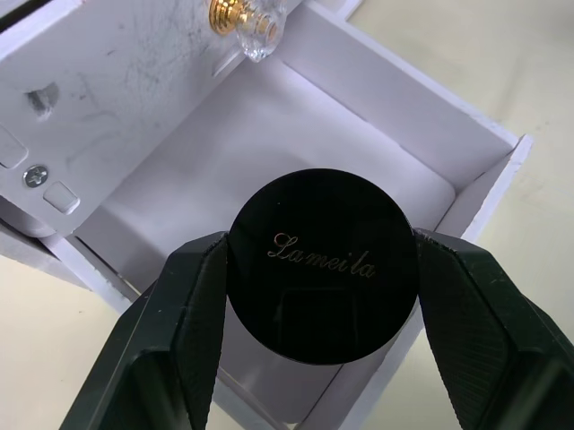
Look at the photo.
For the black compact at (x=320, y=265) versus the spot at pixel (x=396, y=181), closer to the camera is the black compact at (x=320, y=265).
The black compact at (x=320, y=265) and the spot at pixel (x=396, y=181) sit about 97 mm from each other.
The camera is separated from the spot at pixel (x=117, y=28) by 80 mm.
